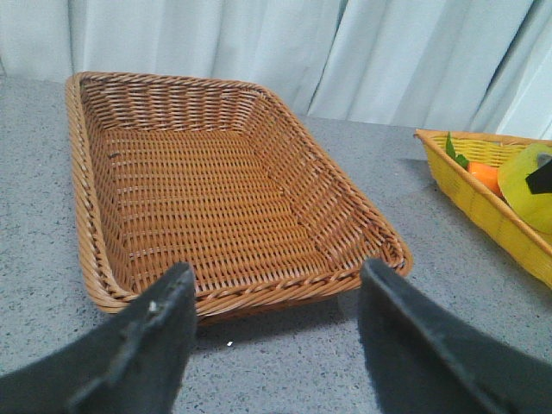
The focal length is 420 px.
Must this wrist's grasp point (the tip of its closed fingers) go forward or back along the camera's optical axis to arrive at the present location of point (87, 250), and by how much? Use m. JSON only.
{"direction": "forward", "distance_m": 0.142}

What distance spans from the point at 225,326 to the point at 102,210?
0.404 ft

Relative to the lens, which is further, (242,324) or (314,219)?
(314,219)

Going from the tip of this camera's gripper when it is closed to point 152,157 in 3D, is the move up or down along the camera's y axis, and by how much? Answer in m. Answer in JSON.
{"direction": "up", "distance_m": 0.067}

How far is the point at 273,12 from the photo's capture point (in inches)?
22.18

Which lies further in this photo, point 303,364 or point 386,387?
point 303,364

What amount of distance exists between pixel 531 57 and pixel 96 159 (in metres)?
0.751

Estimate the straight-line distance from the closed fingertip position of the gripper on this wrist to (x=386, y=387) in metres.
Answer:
0.035

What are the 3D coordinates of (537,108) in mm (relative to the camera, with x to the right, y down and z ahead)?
(498, -156, 819)

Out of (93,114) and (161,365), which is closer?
(161,365)

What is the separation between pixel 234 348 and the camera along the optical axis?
1.007ft

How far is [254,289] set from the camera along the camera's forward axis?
0.879 feet

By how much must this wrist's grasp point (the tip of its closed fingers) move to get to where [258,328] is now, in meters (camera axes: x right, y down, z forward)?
(-0.014, 0.073, 0.210)

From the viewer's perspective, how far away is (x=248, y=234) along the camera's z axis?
1.287ft

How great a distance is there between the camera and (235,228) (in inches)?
15.44

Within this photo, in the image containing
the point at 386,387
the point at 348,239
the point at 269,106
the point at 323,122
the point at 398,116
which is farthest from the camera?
the point at 398,116

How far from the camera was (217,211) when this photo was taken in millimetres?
407

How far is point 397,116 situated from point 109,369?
74.4cm

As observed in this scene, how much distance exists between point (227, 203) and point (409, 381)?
1.151 feet

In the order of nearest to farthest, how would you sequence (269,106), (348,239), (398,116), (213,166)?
(348,239)
(213,166)
(269,106)
(398,116)

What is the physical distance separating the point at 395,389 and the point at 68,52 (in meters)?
0.576

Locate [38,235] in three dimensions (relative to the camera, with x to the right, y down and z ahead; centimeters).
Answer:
(-19.2, 3.7, 34.5)

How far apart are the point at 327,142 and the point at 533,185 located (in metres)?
0.268

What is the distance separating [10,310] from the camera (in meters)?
0.288

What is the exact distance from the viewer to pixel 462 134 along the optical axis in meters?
0.611

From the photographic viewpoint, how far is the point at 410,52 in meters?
0.678

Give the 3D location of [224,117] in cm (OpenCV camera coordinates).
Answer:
(-6.6, -9.2, 53.9)
